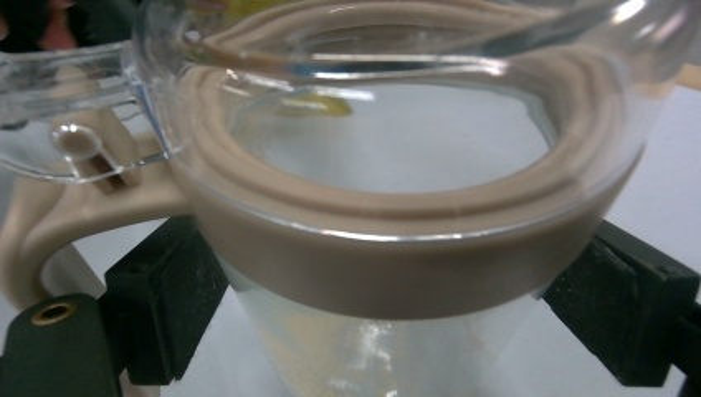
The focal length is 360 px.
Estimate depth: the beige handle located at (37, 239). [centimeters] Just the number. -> 6.1
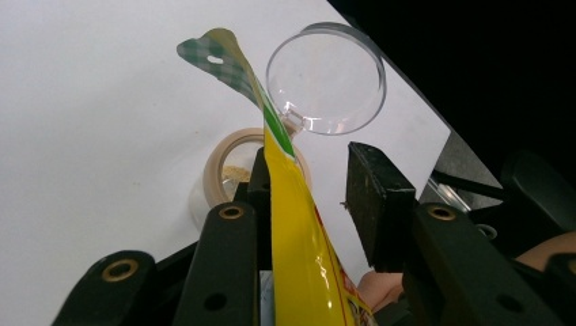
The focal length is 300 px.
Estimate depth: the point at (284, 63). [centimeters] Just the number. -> 18.8
